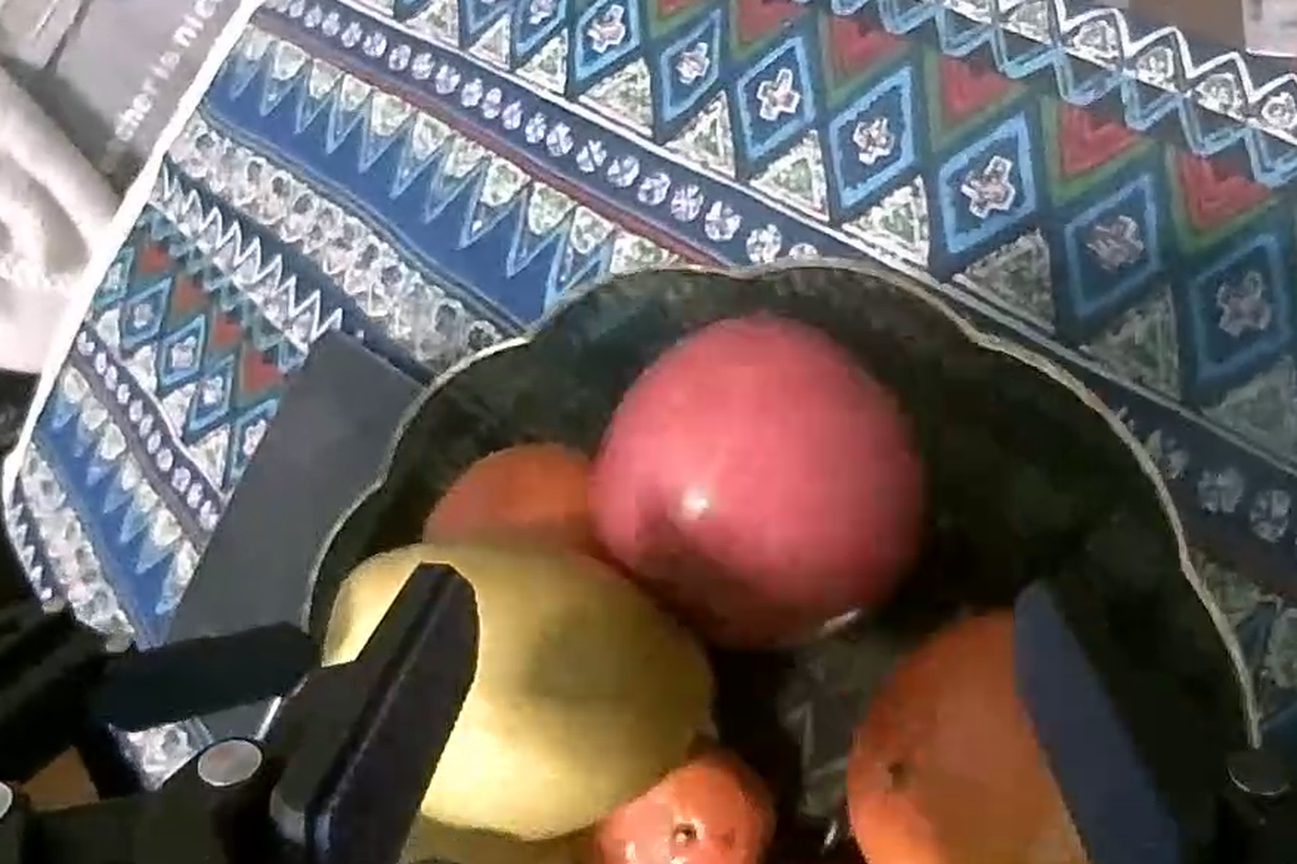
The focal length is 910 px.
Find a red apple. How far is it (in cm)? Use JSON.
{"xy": [757, 488], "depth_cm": 17.7}
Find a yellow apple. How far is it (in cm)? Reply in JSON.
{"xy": [593, 693], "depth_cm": 15.7}
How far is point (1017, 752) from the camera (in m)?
0.143
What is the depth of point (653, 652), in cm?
17.1
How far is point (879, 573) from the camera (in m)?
0.186
